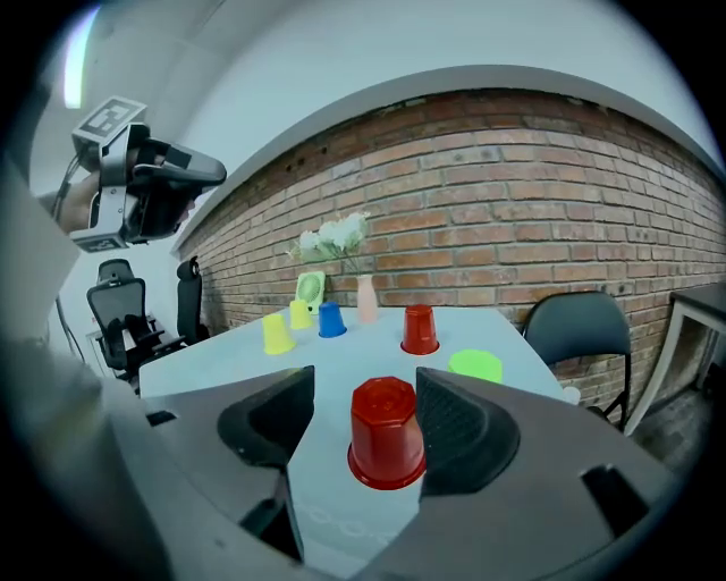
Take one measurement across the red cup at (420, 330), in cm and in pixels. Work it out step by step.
True size ≈ 5.3 cm
Endpoints: (404, 330), (435, 330)
Size in the image = 435 - 404 = 31 px
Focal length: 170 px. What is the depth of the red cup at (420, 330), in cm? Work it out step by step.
Distance = focal length · true size / size in the image = 170 · 5.3 / 31 = 29.1 cm
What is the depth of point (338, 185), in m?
0.556
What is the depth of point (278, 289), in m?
0.774
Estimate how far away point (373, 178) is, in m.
0.502
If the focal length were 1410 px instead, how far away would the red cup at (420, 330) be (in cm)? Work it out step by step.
Distance = focal length · true size / size in the image = 1410 · 5.3 / 31 = 241.1 cm
